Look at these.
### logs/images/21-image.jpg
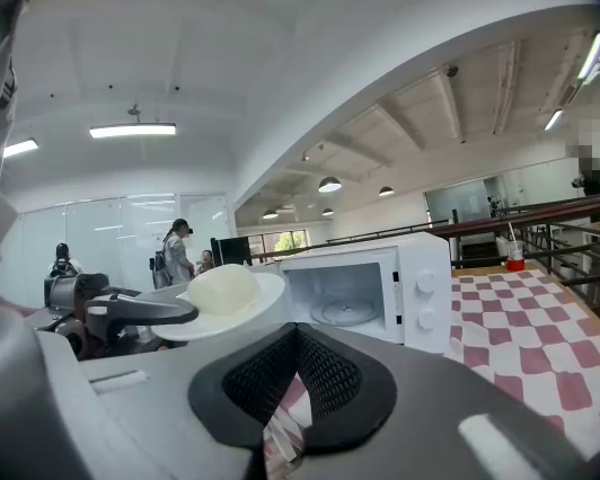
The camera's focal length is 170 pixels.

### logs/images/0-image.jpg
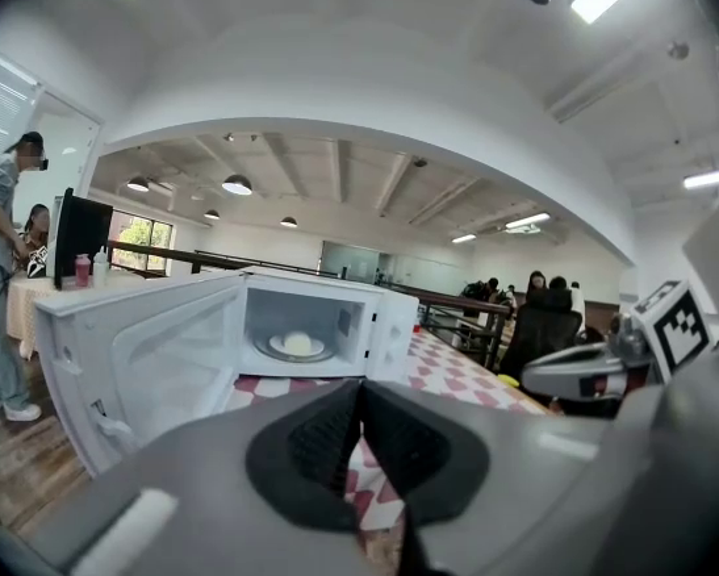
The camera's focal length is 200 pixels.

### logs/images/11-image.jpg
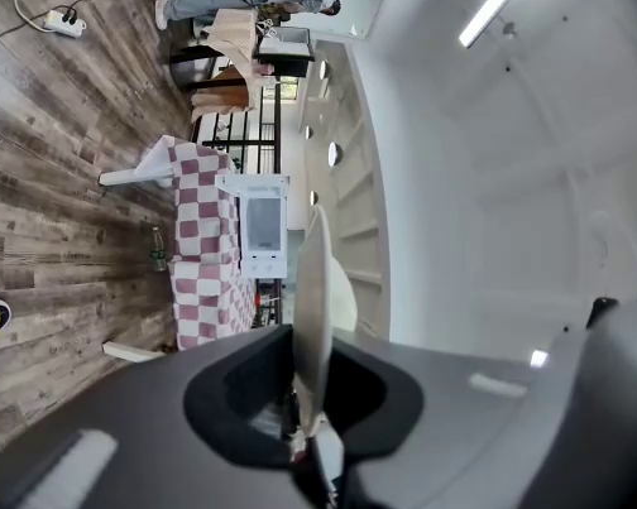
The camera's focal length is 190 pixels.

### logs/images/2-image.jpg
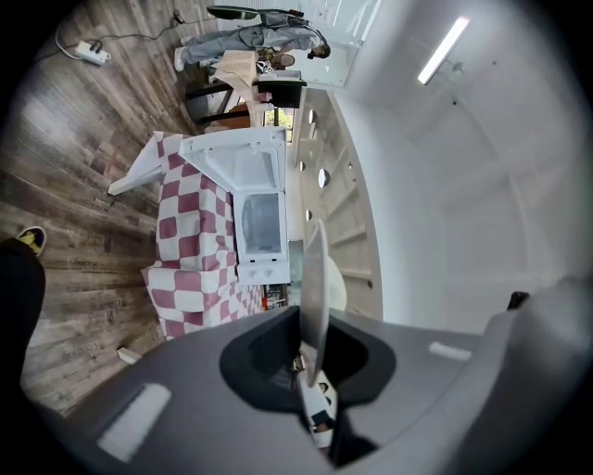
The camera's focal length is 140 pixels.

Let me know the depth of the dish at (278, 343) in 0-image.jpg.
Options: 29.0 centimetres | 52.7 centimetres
52.7 centimetres
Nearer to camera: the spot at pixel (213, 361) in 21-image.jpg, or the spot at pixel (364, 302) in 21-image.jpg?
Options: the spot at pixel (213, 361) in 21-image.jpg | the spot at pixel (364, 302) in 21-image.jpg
the spot at pixel (213, 361) in 21-image.jpg
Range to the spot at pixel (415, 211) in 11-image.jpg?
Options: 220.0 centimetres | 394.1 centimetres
220.0 centimetres
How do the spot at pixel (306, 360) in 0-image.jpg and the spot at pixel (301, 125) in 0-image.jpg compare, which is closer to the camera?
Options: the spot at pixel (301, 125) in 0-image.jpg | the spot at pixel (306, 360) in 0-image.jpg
the spot at pixel (306, 360) in 0-image.jpg
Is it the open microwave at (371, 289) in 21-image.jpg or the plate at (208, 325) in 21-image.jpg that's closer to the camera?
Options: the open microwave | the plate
the plate
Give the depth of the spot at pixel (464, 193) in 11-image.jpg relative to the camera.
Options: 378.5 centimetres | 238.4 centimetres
238.4 centimetres
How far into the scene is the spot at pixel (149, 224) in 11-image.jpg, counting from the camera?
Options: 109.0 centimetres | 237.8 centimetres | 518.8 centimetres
109.0 centimetres
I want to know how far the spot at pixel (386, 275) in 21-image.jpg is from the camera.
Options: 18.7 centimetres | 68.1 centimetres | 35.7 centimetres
35.7 centimetres
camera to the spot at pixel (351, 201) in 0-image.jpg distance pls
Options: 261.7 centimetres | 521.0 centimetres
521.0 centimetres
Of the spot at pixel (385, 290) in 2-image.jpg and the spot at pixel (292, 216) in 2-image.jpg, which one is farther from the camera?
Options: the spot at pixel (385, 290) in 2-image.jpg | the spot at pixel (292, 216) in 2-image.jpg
the spot at pixel (292, 216) in 2-image.jpg
